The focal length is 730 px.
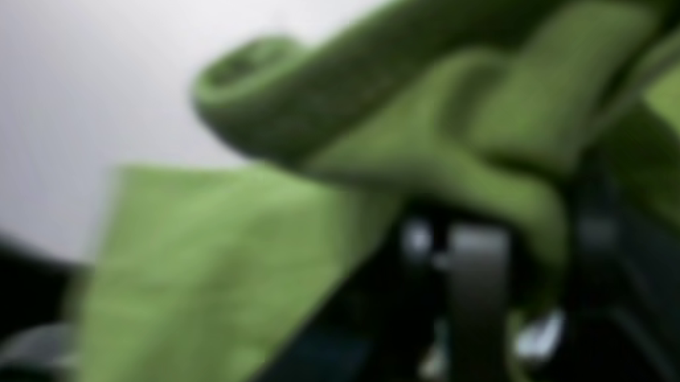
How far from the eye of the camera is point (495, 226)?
91 mm

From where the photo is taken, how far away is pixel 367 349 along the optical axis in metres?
0.08

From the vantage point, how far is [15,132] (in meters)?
0.51

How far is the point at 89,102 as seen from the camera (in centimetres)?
45.7

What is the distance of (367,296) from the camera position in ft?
0.29

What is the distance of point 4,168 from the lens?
497mm

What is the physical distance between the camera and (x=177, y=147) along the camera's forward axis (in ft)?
1.24

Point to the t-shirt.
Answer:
[519, 115]
